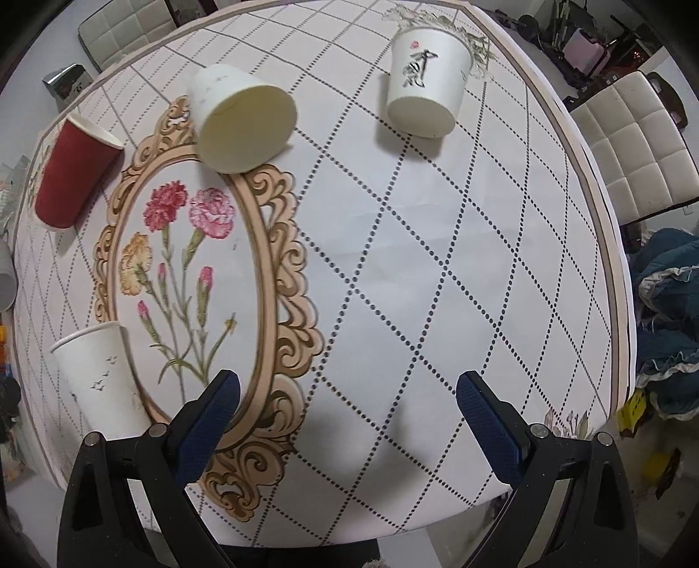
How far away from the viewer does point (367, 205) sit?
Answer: 0.184 metres
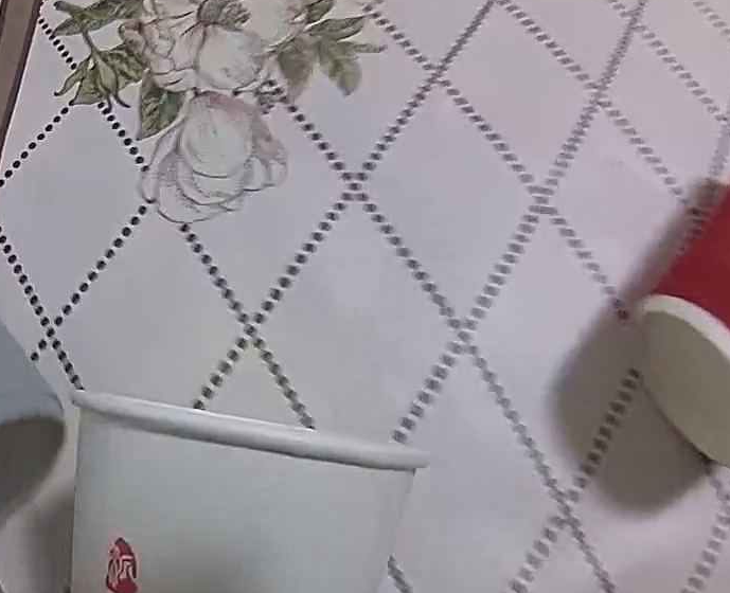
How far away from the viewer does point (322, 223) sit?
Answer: 0.221 metres
